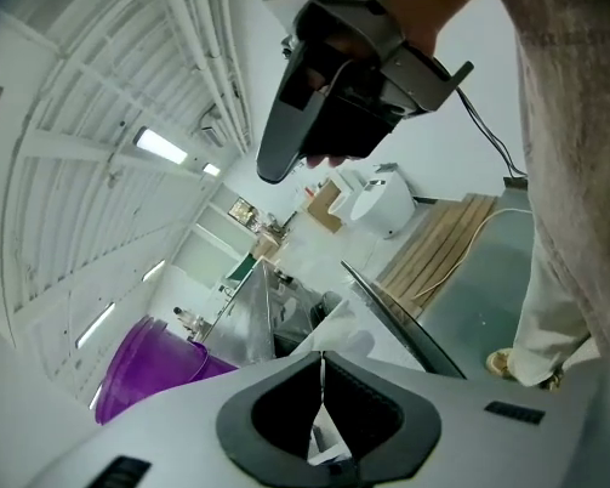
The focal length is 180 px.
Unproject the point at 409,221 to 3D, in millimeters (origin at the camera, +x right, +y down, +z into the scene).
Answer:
(1037, -242, 1666)

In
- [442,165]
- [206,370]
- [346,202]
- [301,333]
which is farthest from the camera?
[346,202]

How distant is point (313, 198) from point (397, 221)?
1.431m

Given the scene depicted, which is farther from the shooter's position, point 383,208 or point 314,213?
point 314,213

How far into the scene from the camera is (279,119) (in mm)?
112

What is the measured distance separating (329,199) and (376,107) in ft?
8.794

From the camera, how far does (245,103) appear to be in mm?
2600

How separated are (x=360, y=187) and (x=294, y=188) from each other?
291.5 centimetres

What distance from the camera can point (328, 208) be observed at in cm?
275.6

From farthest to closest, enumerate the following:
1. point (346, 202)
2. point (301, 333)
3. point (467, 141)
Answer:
point (346, 202) → point (467, 141) → point (301, 333)

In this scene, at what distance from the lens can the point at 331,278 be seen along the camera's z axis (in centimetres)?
226.6

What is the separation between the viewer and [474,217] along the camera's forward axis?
906mm

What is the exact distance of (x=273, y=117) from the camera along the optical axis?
11.2 centimetres

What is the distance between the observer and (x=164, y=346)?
0.547 ft

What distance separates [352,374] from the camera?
0.070 m

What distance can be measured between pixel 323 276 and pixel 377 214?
1.212 meters

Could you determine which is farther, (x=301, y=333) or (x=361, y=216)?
(x=361, y=216)

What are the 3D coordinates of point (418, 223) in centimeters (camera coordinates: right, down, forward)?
(105.9, -20.6, 152.9)

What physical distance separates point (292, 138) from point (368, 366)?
146 millimetres

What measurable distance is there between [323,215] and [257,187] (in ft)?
9.098

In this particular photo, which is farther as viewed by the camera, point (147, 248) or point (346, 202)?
point (147, 248)

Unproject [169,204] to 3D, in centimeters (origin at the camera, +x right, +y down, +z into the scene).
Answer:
(-280.6, -86.4, 333.2)

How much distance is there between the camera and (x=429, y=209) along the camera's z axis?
1.479 metres
